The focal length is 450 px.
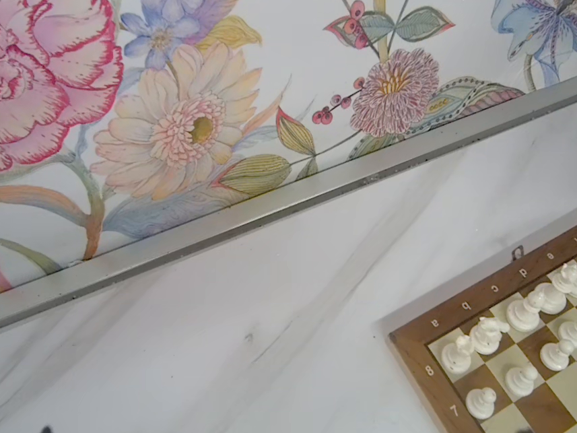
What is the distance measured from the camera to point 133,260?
38.3 cm

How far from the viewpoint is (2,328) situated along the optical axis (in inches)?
13.82

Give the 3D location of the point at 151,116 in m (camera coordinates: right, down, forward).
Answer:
(-0.099, -0.068, 0.322)

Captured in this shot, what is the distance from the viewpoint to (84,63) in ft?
0.907

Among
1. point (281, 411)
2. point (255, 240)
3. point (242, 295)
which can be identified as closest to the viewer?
point (281, 411)

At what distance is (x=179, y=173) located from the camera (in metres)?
0.367

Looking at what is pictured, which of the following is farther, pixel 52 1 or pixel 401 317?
pixel 401 317

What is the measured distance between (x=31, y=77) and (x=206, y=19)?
0.111 metres

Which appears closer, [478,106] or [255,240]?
[255,240]

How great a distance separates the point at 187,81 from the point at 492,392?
0.879 ft

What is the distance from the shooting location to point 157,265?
14.79 inches

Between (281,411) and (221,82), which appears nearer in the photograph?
(281,411)

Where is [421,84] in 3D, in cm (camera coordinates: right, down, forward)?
(12.2, -11.4, 41.4)

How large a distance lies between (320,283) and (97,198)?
0.183m

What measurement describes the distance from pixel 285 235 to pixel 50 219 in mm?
183

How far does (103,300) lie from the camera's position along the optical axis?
0.348 m

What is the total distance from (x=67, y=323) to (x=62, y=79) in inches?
6.61

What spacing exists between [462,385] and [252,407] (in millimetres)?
135

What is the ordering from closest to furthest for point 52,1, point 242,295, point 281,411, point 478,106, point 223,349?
point 52,1
point 281,411
point 223,349
point 242,295
point 478,106

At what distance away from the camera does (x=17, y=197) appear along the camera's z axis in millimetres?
324

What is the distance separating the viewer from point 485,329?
0.940 feet

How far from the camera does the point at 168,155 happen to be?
0.351 m

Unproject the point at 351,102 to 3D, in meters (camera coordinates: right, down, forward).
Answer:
(0.054, -0.093, 0.392)
